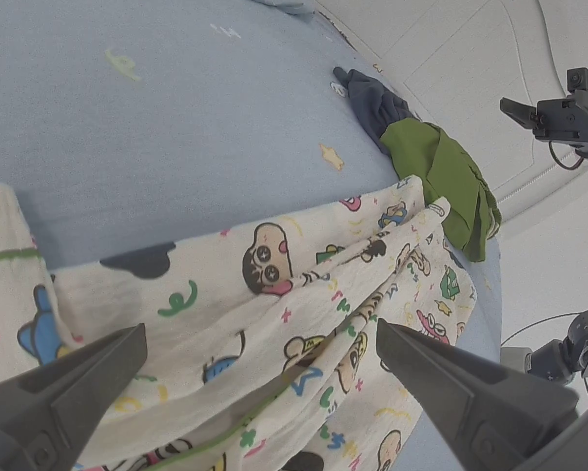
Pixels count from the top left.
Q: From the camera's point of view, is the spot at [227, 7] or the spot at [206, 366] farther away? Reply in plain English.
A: The spot at [227, 7] is further.
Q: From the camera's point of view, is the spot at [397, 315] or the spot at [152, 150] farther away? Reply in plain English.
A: The spot at [397, 315] is further.
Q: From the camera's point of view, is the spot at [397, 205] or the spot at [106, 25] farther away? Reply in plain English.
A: The spot at [397, 205] is further.
